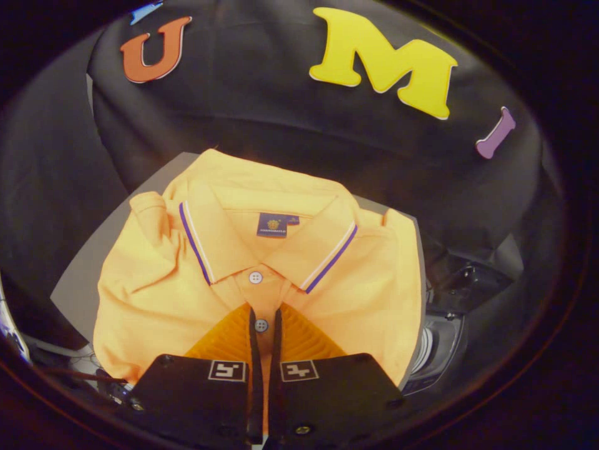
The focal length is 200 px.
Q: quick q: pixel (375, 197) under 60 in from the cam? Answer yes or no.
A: Yes
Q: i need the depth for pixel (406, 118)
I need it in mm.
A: 379 mm from the camera.
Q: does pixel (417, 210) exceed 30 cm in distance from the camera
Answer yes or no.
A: Yes
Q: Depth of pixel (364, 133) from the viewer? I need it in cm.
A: Pixel (364, 133) sits about 45 cm away.
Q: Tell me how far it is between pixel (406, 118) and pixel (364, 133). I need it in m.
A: About 0.13 m.
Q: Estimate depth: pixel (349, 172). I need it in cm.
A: The camera is 57 cm from pixel (349, 172).
